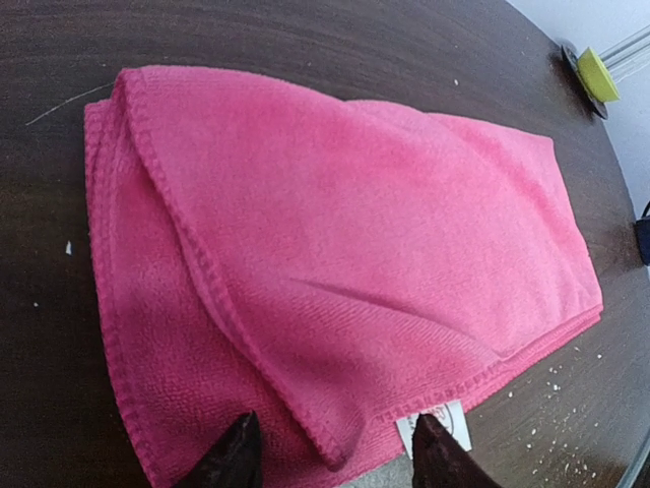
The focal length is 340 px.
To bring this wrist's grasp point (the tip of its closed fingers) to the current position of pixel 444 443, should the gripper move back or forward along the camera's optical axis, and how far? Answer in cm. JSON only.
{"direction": "back", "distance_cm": 2.2}

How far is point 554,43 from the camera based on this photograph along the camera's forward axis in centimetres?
47.4

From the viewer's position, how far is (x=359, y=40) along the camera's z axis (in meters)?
0.178

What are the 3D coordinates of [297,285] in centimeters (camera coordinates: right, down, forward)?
(-1.1, 1.0, 10.6)

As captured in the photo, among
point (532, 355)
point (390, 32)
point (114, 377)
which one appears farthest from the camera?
point (390, 32)

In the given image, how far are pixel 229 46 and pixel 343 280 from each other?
0.393ft

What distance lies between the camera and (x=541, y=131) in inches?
11.01

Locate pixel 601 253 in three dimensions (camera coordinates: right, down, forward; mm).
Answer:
(290, -1, 292)

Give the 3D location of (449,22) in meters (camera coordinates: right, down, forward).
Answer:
(0.105, -0.210, 0.250)

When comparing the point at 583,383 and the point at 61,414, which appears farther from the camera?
the point at 583,383

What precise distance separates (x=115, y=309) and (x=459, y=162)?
0.512 ft

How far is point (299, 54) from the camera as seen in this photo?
6.02 inches

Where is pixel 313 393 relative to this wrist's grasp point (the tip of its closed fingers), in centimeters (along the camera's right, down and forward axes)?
(-0.7, -1.1, 0.3)

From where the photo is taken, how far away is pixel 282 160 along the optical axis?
0.368 ft

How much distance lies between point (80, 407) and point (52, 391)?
0.011 m

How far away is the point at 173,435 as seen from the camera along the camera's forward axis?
7.7 cm

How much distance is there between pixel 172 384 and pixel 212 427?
17mm

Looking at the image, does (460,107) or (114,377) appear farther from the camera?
(460,107)

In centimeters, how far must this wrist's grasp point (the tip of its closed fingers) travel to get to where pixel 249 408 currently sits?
2.7

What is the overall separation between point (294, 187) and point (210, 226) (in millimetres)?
32

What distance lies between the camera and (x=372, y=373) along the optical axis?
0.108 meters

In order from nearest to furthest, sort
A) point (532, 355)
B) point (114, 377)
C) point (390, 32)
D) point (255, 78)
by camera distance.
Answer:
1. point (114, 377)
2. point (255, 78)
3. point (532, 355)
4. point (390, 32)

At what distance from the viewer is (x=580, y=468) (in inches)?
7.76

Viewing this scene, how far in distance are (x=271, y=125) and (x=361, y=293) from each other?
65mm

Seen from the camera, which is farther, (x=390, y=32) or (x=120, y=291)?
(x=390, y=32)

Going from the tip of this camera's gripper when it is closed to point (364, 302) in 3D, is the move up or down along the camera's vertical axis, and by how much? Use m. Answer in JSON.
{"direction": "up", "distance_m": 0.036}

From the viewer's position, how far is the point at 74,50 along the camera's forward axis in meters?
0.098
